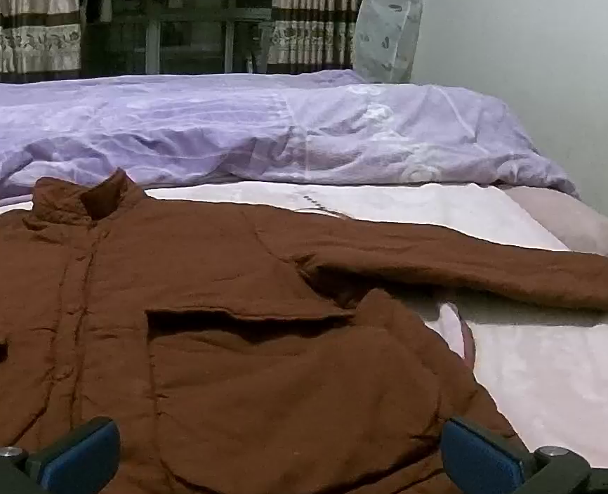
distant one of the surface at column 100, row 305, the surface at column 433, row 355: surface at column 100, row 305
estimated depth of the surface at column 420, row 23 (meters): 2.607
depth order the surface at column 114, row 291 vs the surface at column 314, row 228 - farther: surface at column 314, row 228
